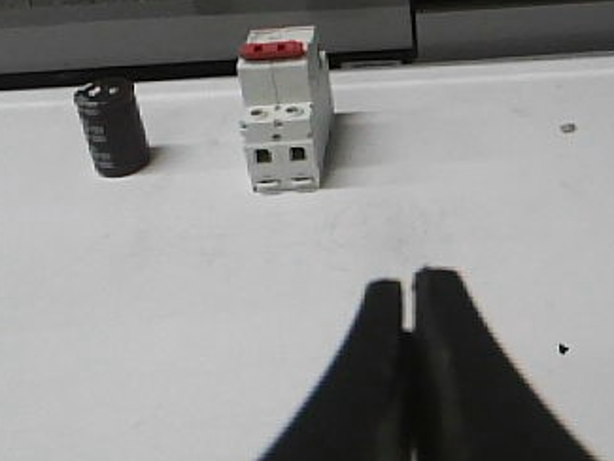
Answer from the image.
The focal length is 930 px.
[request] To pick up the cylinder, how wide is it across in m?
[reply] 0.030
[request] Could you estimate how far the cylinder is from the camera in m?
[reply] 0.487
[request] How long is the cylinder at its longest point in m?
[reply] 0.053
